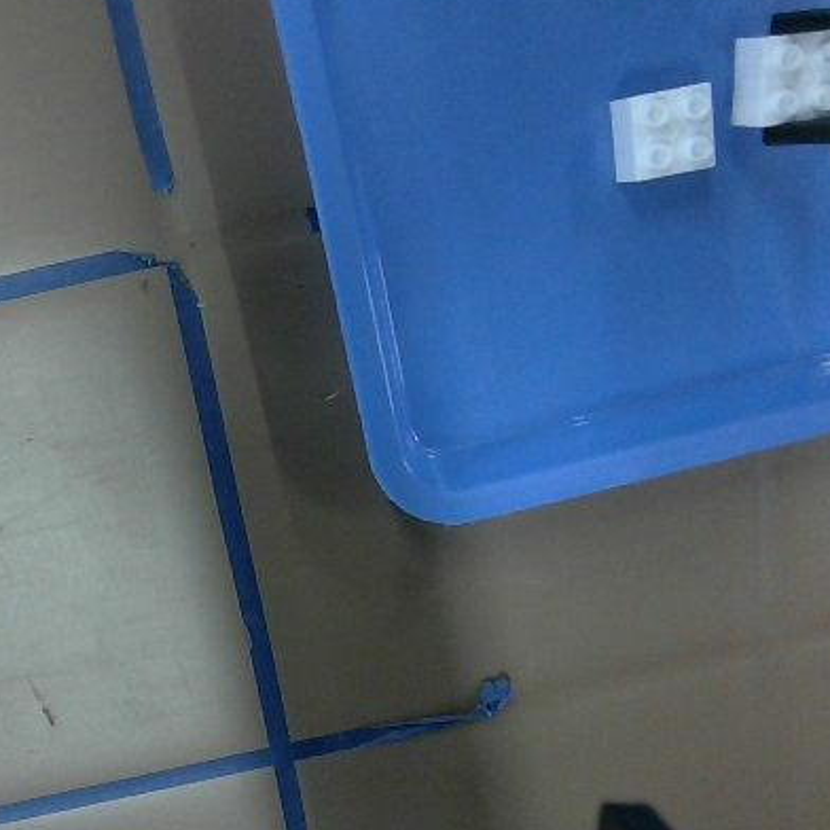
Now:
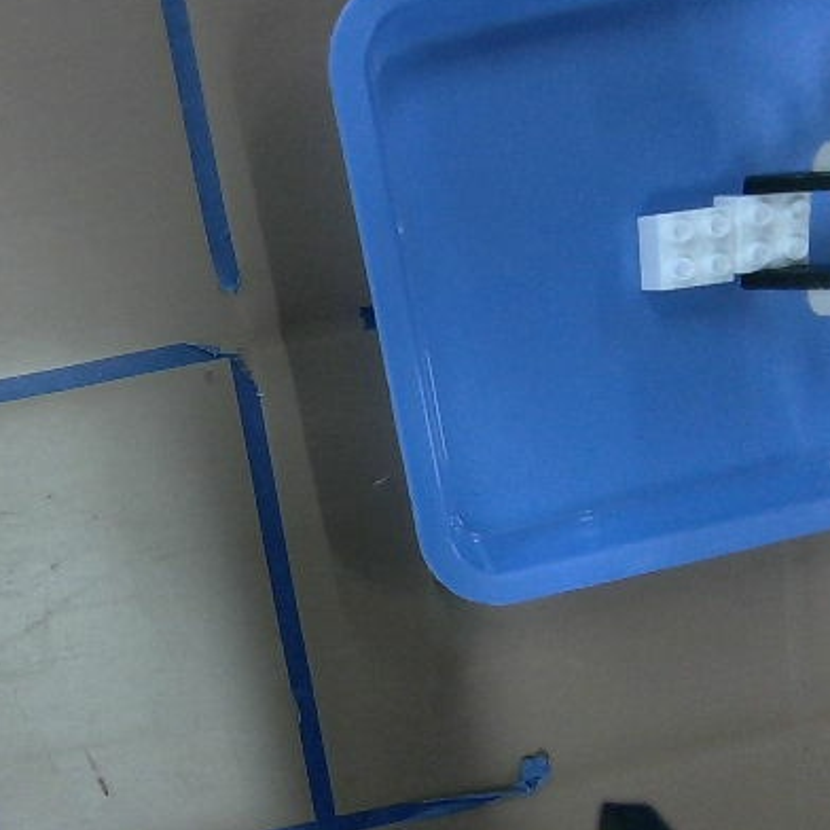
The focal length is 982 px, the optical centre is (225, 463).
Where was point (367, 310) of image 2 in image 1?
[310, 211]
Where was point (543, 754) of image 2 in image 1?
[503, 677]
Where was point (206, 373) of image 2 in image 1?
[141, 283]
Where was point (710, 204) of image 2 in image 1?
[686, 87]
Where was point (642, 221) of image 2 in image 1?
[614, 104]
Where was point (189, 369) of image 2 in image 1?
[123, 279]
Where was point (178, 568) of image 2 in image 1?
[119, 491]
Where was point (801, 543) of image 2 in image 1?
[778, 454]
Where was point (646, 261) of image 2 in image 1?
[620, 148]
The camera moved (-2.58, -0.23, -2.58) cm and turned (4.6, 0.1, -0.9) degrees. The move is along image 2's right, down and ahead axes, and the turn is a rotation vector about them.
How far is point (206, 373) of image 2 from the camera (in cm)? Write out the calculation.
Match in image 1: (141, 283)
Lens distortion: small
Without the rotation = (141, 283) rotated by (-4.6, -0.1, 0.9) degrees = (142, 362)
Parallax in x = 142 − 206 = -64 px
Pixels from centre = 142 − 225 = -83 px
Depth = (focal length × move right − pixels from centre × move ahead) / parallax = (982 × (-2.58) − (-83) × (-2.58)) / (-64) = (-2533.56 − 214.14) / (-64) = -2747.7 / (-64) = 42.9 cm
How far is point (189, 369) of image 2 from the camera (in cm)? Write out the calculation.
Match in image 1: (123, 279)
Lens distortion: small
Without the rotation = (123, 279) rotated by (-4.6, -0.1, 0.9) degrees = (125, 358)
Parallax in x = 125 − 189 = -64 px
Pixels from centre = 125 − 225 = -100 px
Depth = (focal length × move right − pixels from centre × move ahead) / parallax = (982 × (-2.58) − (-100) × (-2.58)) / (-64) = (-2533.56 − 258) / (-64) = -2791.56 / (-64) = 43.6 cm
